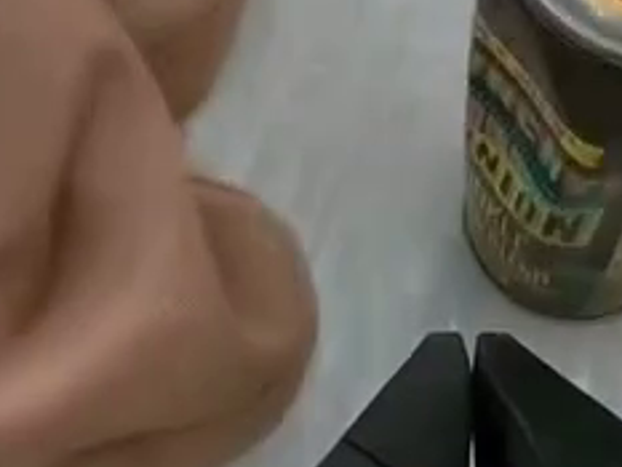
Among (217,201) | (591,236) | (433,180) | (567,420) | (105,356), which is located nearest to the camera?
(567,420)

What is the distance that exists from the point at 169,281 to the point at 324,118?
7.0 centimetres

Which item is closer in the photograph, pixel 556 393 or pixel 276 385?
pixel 556 393

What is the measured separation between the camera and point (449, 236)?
20.4cm

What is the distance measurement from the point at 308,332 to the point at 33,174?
6.5 centimetres

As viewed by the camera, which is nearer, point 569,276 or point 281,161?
point 569,276

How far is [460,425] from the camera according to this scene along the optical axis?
77 millimetres

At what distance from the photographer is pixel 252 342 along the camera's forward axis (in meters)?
0.174

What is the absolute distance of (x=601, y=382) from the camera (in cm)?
18.7

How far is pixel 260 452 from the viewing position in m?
0.192

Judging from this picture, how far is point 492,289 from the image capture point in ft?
0.648

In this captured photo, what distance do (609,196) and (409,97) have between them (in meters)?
0.099

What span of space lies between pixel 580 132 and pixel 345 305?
9.7cm

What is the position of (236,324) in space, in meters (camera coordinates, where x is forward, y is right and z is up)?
(0.172, -0.014, -0.018)

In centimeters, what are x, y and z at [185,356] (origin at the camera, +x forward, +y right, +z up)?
(16.7, -2.3, -2.3)

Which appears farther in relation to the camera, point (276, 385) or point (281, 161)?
point (281, 161)

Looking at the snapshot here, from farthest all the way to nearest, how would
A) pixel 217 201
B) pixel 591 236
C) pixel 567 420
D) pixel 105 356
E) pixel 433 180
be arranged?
pixel 433 180
pixel 217 201
pixel 105 356
pixel 591 236
pixel 567 420

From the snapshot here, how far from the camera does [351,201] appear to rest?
0.210m

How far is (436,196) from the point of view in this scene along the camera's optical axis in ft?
0.681

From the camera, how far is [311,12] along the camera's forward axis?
0.230 metres

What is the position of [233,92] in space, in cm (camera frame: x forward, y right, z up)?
(22.5, -1.9, 3.6)

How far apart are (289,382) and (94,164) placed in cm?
6.1

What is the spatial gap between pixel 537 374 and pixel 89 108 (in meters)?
0.122
